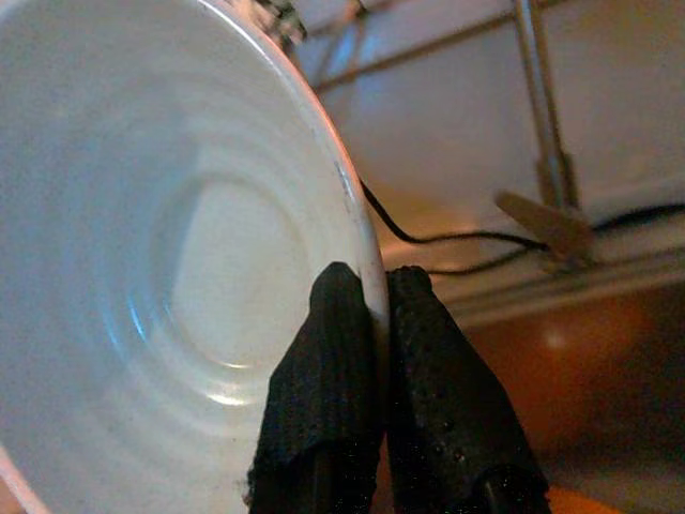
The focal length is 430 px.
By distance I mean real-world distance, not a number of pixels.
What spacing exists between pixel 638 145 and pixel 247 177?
0.374 metres

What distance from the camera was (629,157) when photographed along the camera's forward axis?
1.202 ft

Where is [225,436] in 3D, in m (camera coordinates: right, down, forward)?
(-0.040, 0.063, 0.148)

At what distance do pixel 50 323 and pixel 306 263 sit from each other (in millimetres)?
109

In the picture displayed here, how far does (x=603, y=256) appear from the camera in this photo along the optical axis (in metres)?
0.345

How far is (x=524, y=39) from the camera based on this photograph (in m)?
0.303

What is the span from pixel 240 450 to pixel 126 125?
114 mm

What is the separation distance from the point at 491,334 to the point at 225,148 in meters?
0.272

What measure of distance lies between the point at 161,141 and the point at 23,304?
8.3cm

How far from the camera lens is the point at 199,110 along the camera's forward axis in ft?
0.412

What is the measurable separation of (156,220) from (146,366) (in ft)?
0.187

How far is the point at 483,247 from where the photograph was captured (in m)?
0.390

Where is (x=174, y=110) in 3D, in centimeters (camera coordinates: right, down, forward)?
(-5.0, -4.4, 13.0)

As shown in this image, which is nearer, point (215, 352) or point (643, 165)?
point (215, 352)

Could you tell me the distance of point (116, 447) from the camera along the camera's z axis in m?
0.155

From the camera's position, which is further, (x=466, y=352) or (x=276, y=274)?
(x=276, y=274)

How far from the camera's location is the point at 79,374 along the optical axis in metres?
0.163

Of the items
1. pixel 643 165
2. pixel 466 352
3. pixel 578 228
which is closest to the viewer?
pixel 466 352

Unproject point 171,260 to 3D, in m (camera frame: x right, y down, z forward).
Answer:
(-0.062, 0.002, 0.159)

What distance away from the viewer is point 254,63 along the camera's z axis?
91 millimetres

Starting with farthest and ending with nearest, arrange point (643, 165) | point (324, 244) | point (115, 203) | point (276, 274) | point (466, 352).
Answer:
point (643, 165), point (115, 203), point (276, 274), point (324, 244), point (466, 352)

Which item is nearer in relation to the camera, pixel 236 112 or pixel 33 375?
pixel 236 112

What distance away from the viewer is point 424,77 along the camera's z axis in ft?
1.197
